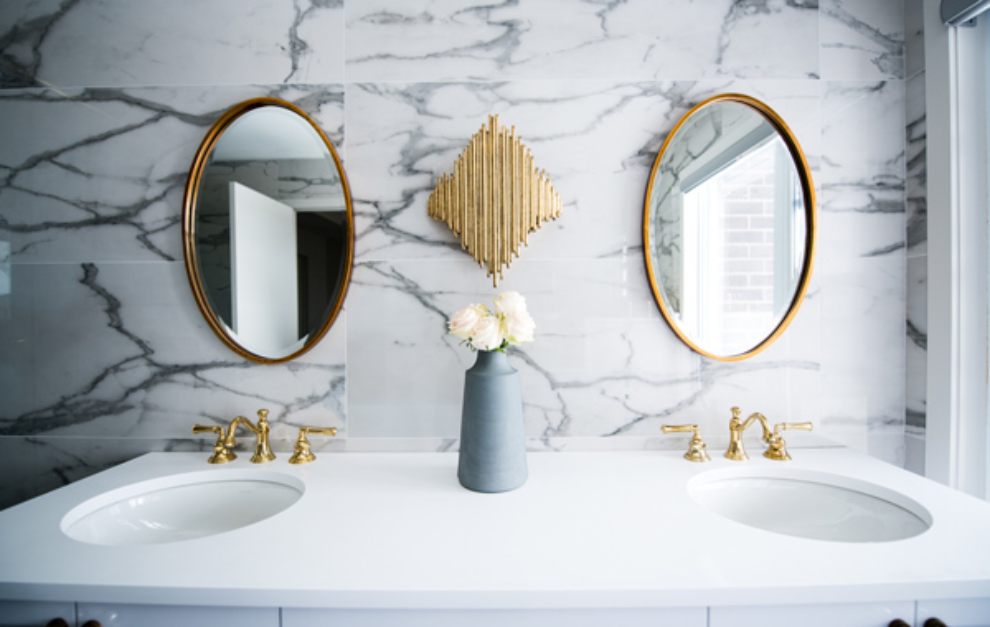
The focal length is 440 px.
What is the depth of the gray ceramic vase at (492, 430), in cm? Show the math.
Opposite edges: (492, 350), (492, 493)
Real size ~ 31.0 cm
Size in the image = 493 - 350 = 143 px
Distance = focal length * real size / size in the image = 440 * 31.0 / 143 = 95.4 cm
